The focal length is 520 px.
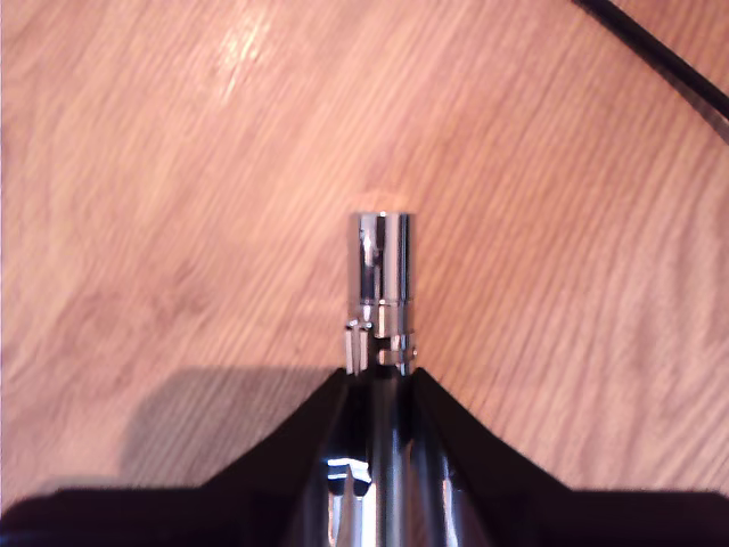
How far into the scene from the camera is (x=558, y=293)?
146 mm

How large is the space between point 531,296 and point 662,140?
0.058 meters

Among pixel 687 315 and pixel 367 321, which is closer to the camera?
pixel 367 321

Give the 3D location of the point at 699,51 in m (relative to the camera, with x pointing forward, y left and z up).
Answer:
(0.147, -0.093, 0.063)

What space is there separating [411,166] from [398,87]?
0.068ft

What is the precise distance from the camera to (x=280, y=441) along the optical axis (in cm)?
9.3

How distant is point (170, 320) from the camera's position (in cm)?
13.0

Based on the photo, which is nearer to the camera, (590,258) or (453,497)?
(453,497)

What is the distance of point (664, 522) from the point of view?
0.175ft

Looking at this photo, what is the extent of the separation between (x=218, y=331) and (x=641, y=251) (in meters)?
0.120

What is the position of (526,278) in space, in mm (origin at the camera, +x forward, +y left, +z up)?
(144, -43, -1)

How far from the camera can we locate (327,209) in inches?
5.26

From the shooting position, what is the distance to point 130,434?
130 mm

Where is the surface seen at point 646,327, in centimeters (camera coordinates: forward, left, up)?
(15.2, -8.0, -1.6)

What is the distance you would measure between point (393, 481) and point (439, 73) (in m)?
0.103

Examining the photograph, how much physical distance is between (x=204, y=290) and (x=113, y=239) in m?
0.024

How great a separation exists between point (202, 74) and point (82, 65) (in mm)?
27

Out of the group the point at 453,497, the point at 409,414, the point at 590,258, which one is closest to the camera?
the point at 453,497

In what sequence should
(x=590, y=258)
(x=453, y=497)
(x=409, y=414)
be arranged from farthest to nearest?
(x=590, y=258) → (x=409, y=414) → (x=453, y=497)

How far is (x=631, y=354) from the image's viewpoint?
152 mm

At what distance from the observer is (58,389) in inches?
4.99

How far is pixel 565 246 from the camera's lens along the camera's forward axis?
145 millimetres

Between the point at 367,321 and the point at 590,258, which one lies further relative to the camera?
the point at 590,258
